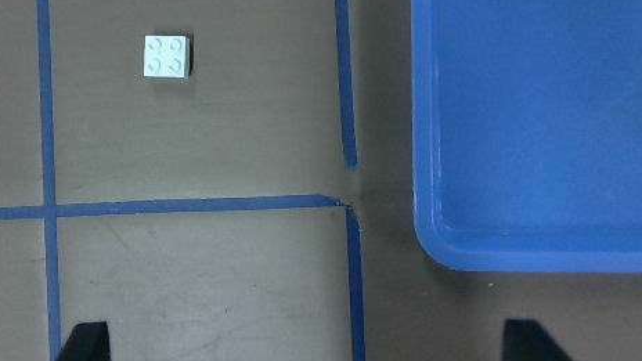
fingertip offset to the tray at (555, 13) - 8.4 inches right, 3.4 inches up and 13.4 inches forward
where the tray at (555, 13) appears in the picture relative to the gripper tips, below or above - above
